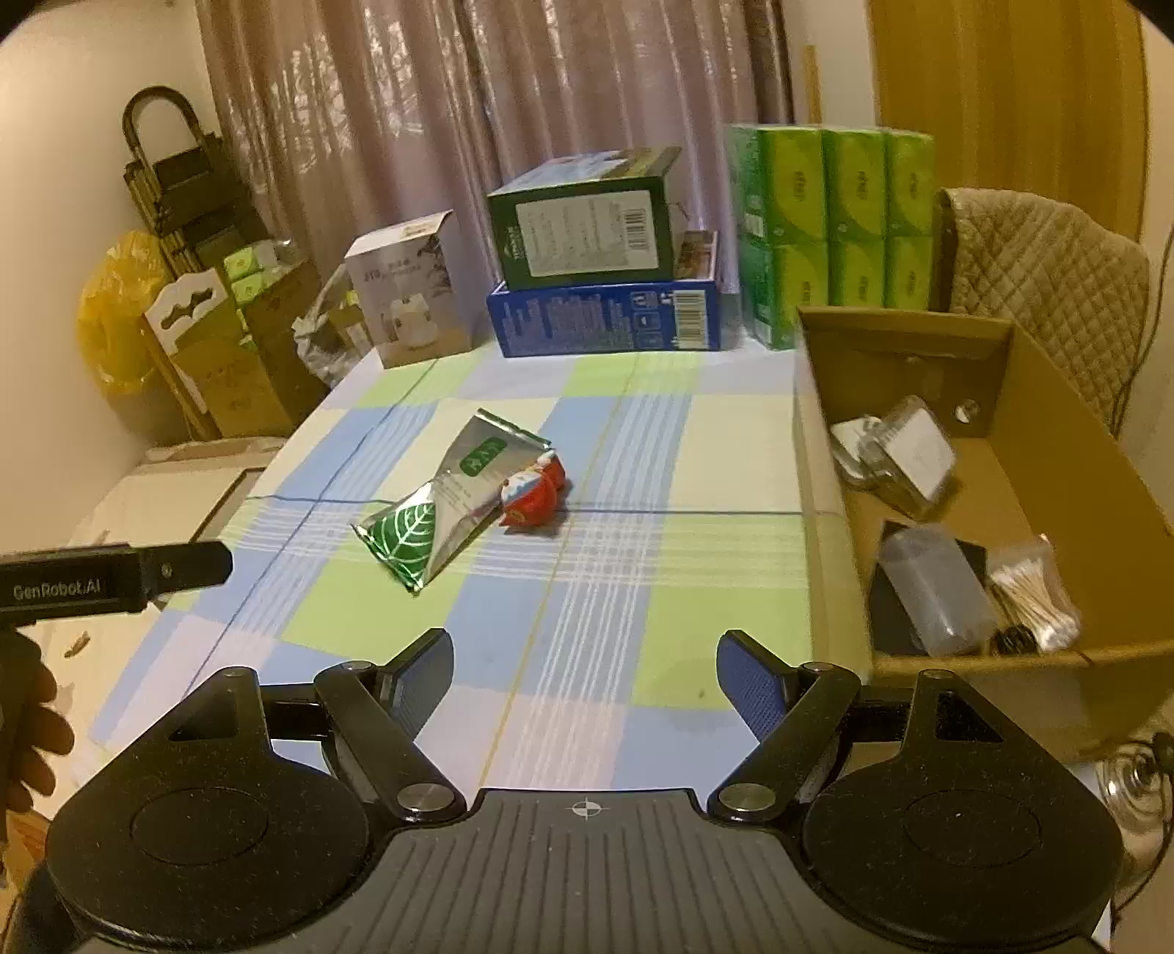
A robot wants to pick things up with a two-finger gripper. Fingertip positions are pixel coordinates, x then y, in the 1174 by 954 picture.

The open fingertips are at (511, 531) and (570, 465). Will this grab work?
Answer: Yes

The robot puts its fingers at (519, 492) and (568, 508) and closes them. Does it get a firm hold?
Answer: Yes

